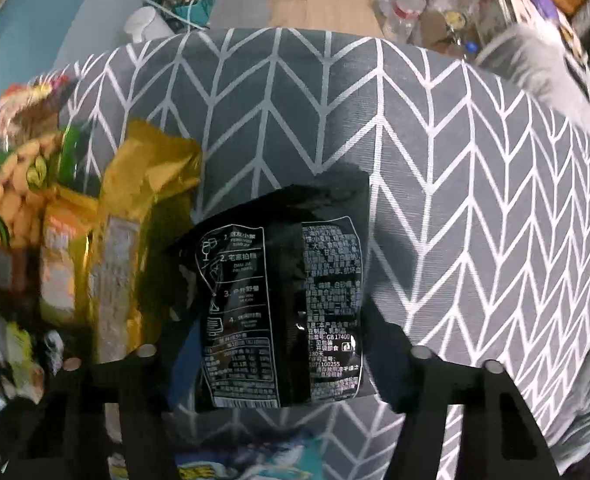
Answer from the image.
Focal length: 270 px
Let me know the depth of point (351,127). Measure in cm. No need to be exact. Number only.
12

Point (371,152) is how far from the camera (cm)? No need to be exact. Number only.
12

I want the one farther from the camera, point (51,225) or point (217,20).
point (217,20)

What depth would a depth sensor at the camera report for point (211,264) (cm)? No need to be exact. Number only.
10

Point (367,280) — depth (cm)? No need to be exact. Number only.
13

I need to know: is point (338,444) over 30cm from the camera?
nope

